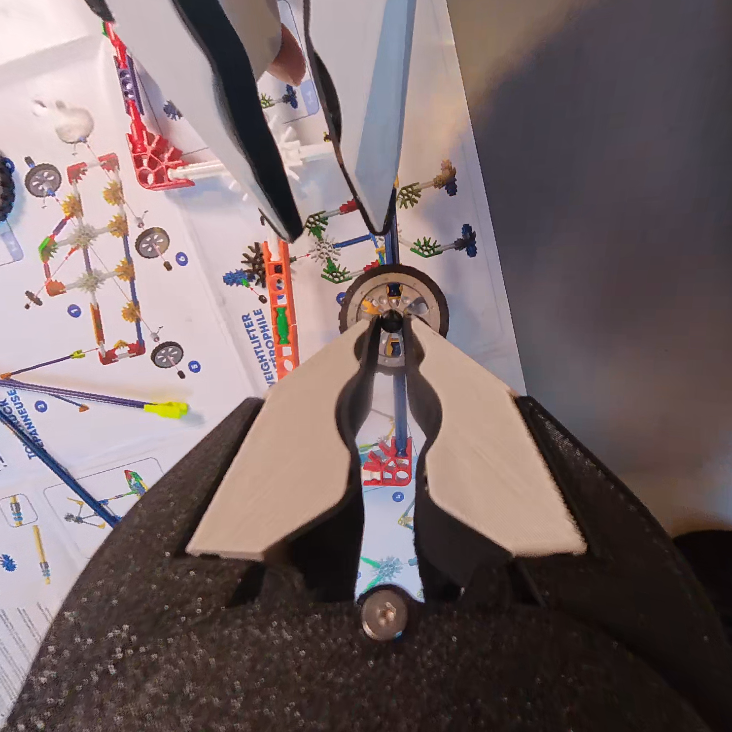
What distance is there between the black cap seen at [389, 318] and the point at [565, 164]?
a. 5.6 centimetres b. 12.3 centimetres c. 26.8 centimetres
b. 12.3 centimetres
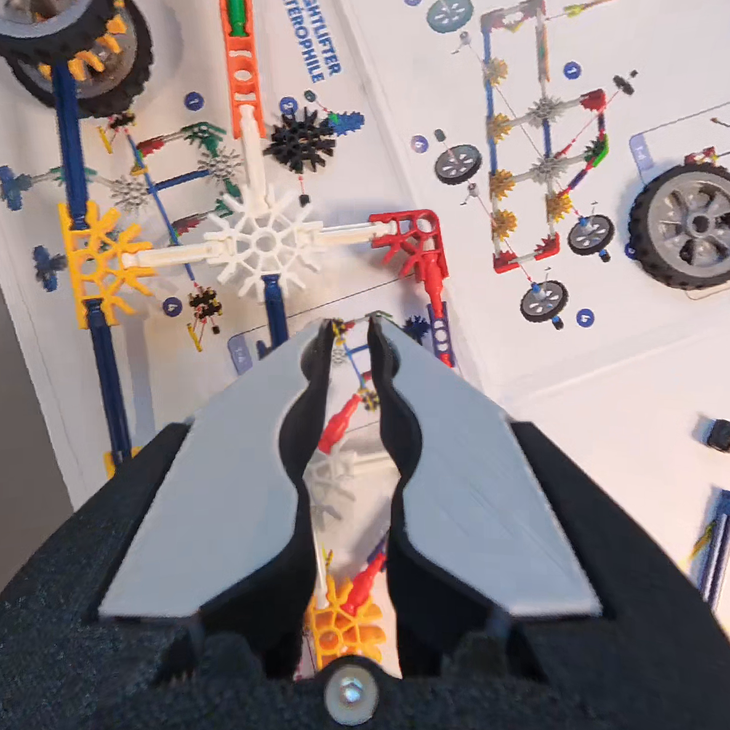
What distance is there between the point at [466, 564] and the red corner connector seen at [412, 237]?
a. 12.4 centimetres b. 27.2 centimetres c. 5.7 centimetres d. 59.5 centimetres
a. 12.4 centimetres
